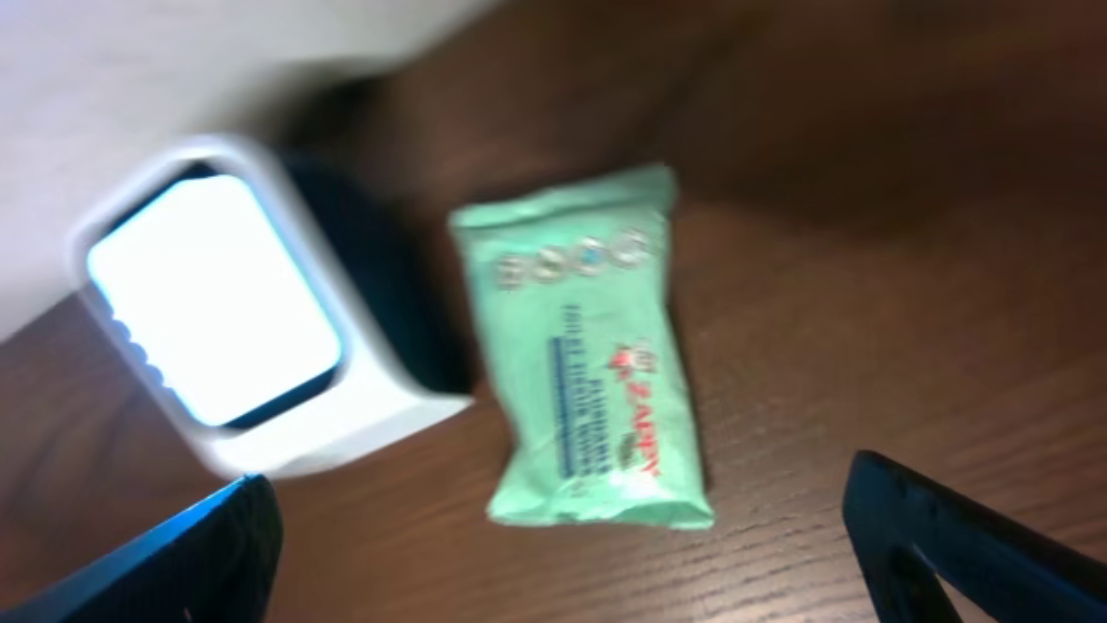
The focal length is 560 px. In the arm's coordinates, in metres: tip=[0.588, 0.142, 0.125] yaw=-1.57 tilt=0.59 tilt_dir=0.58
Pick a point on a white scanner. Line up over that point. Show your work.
White scanner: pixel (227, 312)
Where the gripper would land: (664, 421)
Gap right in the image ≈ -0.137 m
Gap up in the image ≈ 0.039 m
Image right, in the arm's axes = (cos(yaw), sin(yaw)) = (cos(-1.57), sin(-1.57)) = (0.001, -1.000)
Image up, in the arm's axes = (-sin(yaw), cos(yaw)) = (1.000, 0.001)
Move = gap right * image right + gap up * image up = -0.137 * (0.001, -1.000) + 0.039 * (1.000, 0.001) = (0.039, 0.137) m
Target = tip + move = (0.588, 0.142) + (0.039, 0.137) = (0.627, 0.279) m
Distance to move = sqrt(0.039^2 + 0.137^2) = 0.142 m
Lined up before the move (within 0.02 m)? 0.142 >= 0.02, so no
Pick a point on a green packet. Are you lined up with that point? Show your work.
Green packet: pixel (588, 371)
Where the gripper would land: (664, 421)
Gap right in the image ≈ -0.029 m
Gap up in the image ≈ 0.018 m
Image right, in the arm's axes = (cos(yaw), sin(yaw)) = (cos(-1.57), sin(-1.57)) = (0.001, -1.000)
Image up, in the arm's axes = (-sin(yaw), cos(yaw)) = (1.000, 0.001)
Move = gap right * image right + gap up * image up = -0.029 * (0.001, -1.000) + 0.018 * (1.000, 0.001) = (0.018, 0.029) m
Target = tip + move = (0.588, 0.142) + (0.018, 0.029) = (0.606, 0.171) m
Distance to move = sqrt(0.018^2 + 0.029^2) = 0.034 m
Lined up (within 0.02 m)? 0.034 >= 0.02, so no
